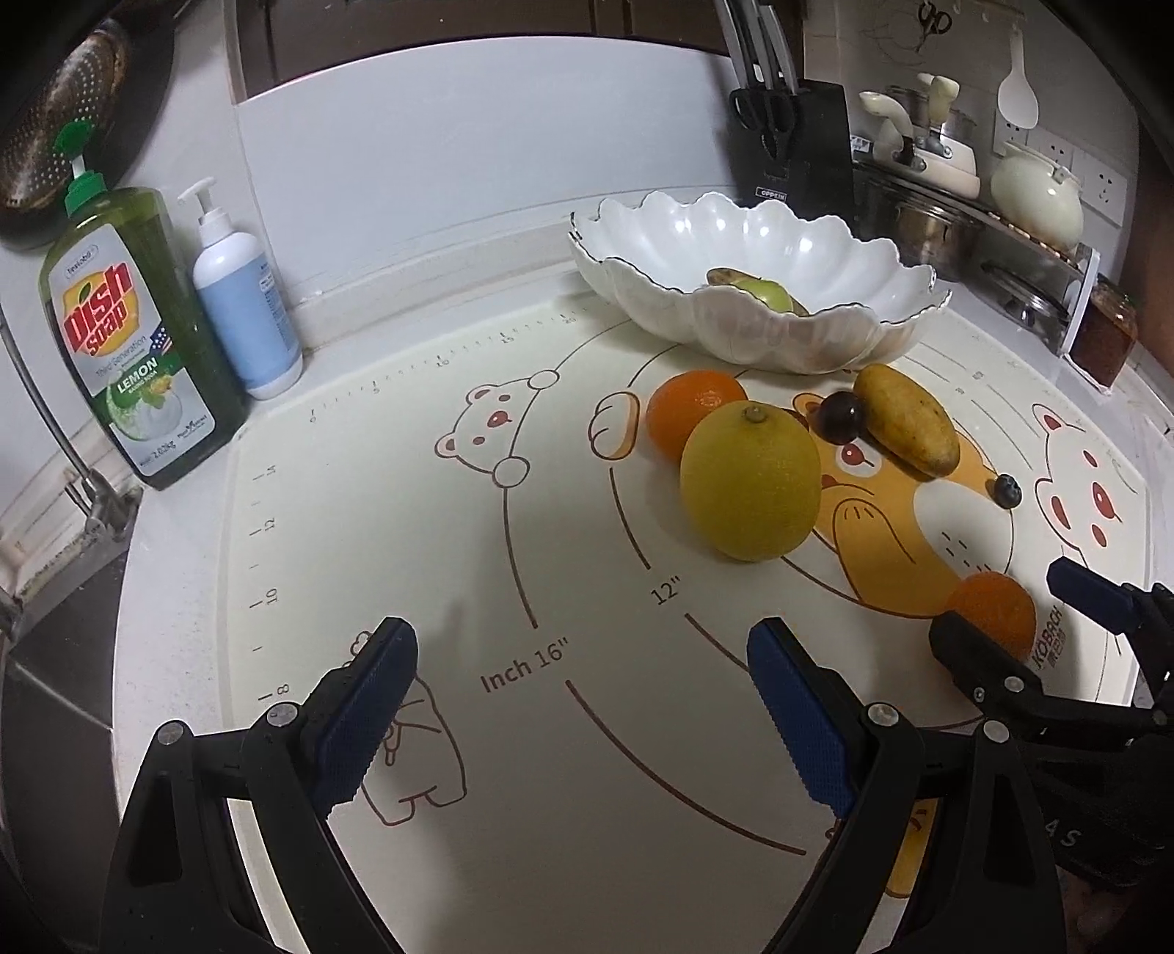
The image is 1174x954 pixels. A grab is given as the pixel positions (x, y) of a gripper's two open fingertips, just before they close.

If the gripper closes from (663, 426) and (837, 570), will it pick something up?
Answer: Yes

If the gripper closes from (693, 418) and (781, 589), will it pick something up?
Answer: Yes

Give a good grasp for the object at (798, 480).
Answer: [[665, 443], [832, 544]]

